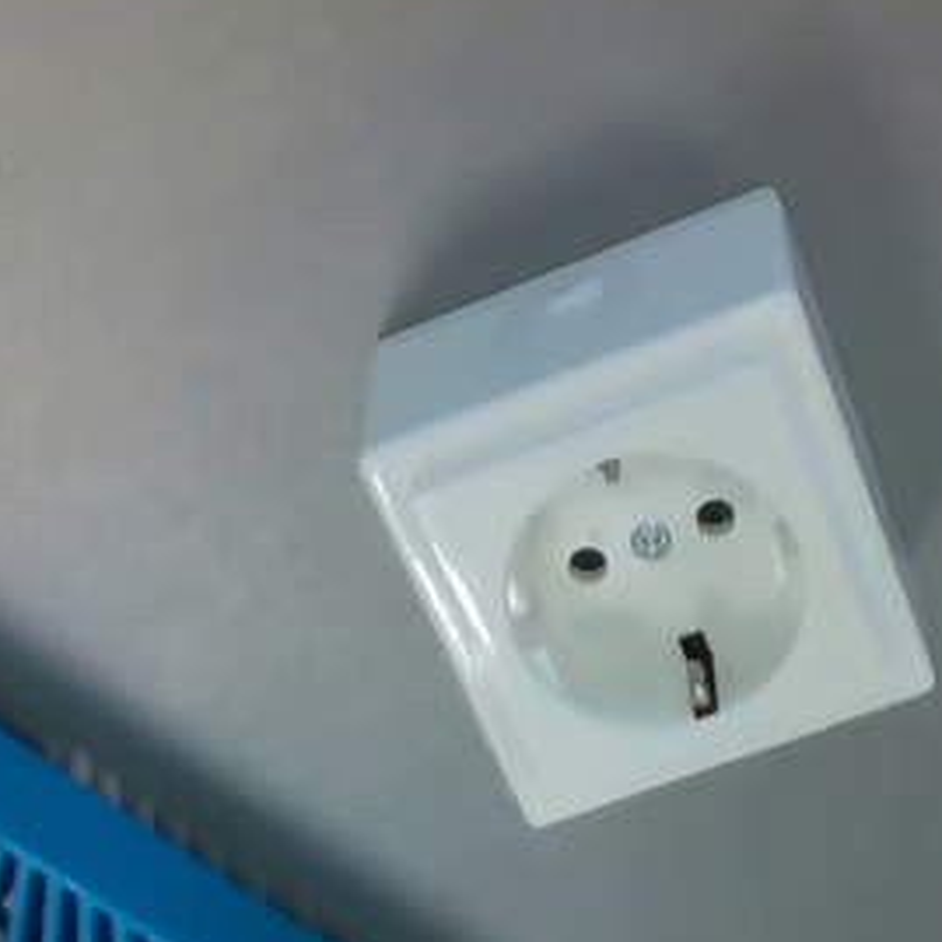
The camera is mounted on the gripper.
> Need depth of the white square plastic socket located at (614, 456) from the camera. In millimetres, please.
About 267 millimetres
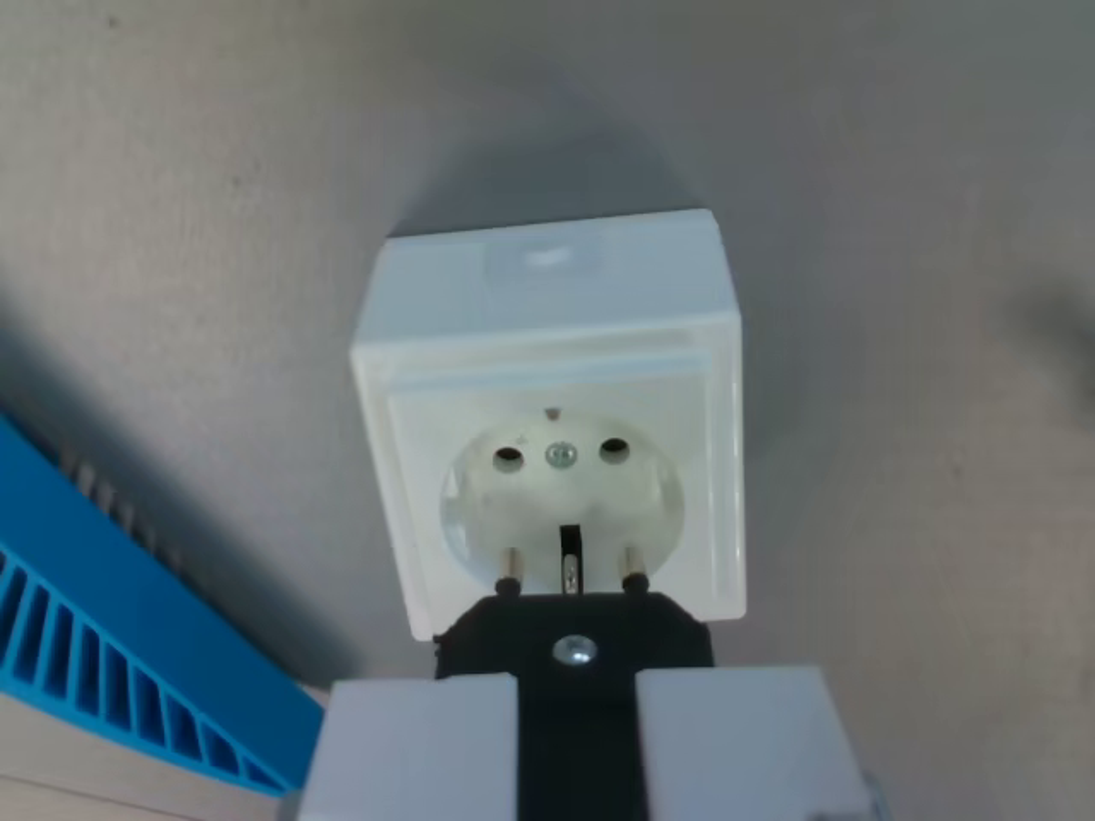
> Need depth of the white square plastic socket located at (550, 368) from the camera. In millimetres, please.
About 157 millimetres
